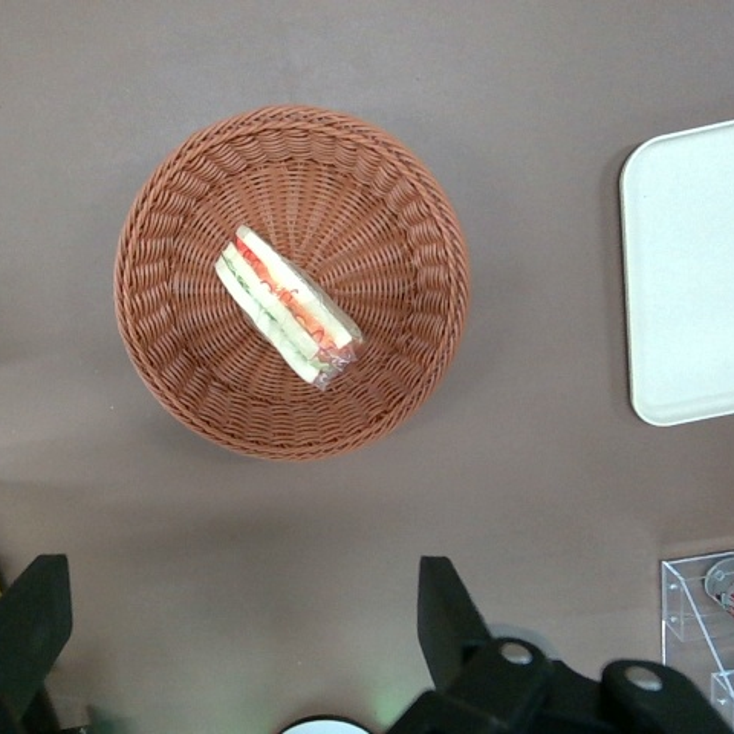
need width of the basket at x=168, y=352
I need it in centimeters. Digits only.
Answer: 29.0
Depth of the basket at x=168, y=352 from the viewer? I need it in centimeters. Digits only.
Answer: 52.9
